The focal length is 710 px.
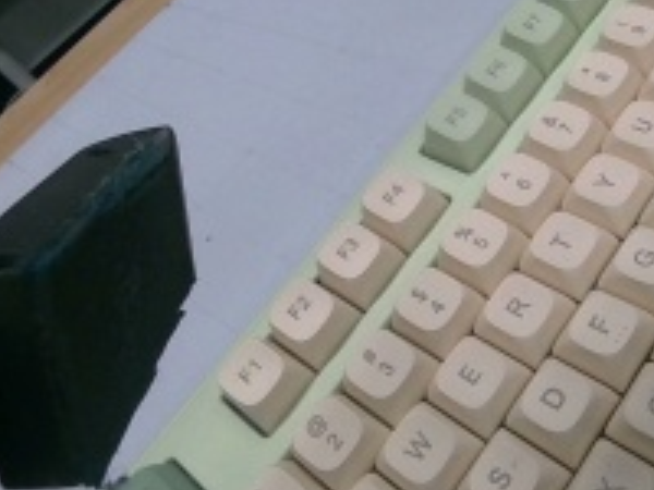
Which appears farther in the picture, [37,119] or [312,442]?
[37,119]

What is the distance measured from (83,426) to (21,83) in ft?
5.36

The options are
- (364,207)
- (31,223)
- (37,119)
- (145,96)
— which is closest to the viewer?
(31,223)

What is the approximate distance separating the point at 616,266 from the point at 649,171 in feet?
0.10

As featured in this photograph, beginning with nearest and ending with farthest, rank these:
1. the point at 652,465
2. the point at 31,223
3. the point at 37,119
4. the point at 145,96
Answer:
the point at 31,223 < the point at 652,465 < the point at 145,96 < the point at 37,119

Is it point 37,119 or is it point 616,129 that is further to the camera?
point 37,119

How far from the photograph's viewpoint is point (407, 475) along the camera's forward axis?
0.15 metres

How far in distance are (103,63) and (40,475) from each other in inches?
14.64

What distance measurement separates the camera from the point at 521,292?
0.517ft

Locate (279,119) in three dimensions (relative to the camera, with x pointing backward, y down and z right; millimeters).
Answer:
(-296, -52, -18)

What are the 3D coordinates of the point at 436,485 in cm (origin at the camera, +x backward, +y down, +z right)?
(-14.5, 4.9, 2.3)

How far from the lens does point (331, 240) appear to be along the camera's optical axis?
18.5cm

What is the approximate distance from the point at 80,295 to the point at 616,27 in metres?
0.16

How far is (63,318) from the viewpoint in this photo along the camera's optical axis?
76mm

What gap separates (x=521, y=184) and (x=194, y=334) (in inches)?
5.04

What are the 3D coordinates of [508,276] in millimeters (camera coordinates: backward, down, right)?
(-165, 7, 43)

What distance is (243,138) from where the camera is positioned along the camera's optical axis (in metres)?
0.30

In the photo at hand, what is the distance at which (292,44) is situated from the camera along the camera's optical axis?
1.064 feet

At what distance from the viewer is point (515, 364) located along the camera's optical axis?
152 millimetres

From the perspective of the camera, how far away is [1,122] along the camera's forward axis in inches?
17.52

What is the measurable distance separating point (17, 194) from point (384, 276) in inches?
9.59

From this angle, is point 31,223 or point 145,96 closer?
point 31,223

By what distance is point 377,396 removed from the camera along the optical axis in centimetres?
15.8
